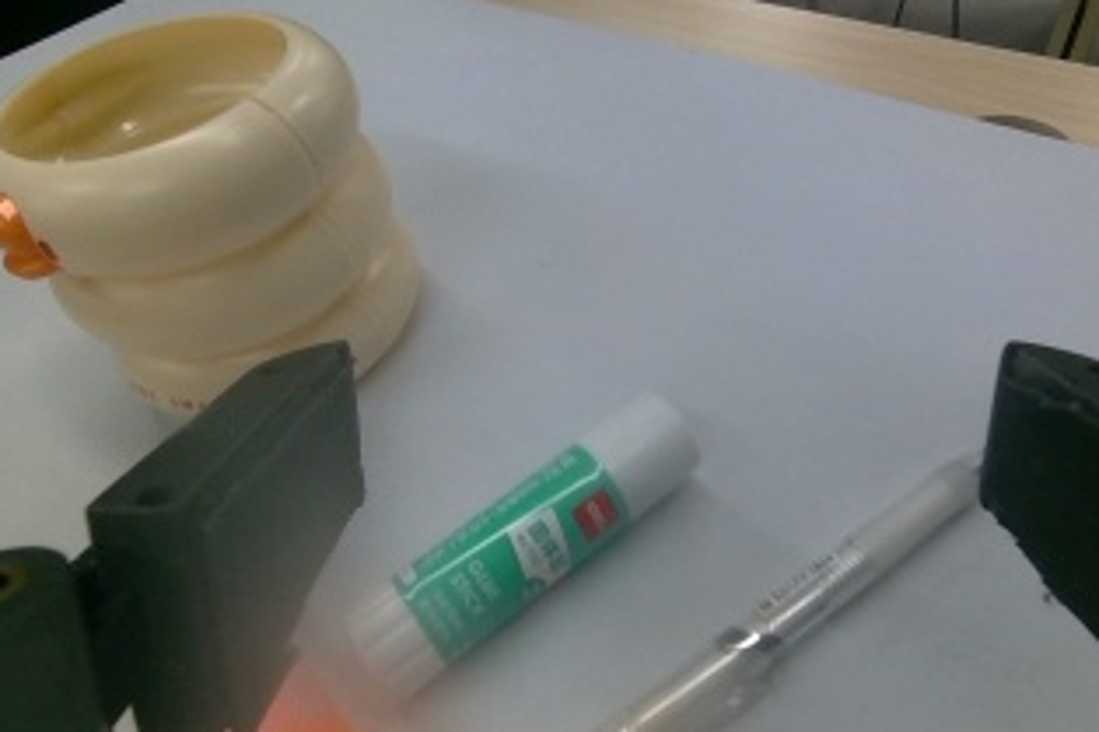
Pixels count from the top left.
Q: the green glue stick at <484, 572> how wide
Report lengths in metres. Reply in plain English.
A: A gripper closing on the green glue stick at <484, 572> needs an opening of about 0.024 m.
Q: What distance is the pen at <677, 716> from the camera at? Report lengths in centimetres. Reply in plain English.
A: The camera is separated from the pen at <677, 716> by 17.3 cm.
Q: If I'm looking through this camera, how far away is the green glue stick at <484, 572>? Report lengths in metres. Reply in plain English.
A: The green glue stick at <484, 572> is at a depth of 0.178 m.
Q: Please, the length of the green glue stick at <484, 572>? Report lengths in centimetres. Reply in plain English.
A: The object referred to as the green glue stick at <484, 572> is roughly 9.5 cm long.
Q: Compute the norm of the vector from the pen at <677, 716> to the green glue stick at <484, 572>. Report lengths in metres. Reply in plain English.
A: As the crow flies, the pen at <677, 716> to the green glue stick at <484, 572> is 0.055 m.
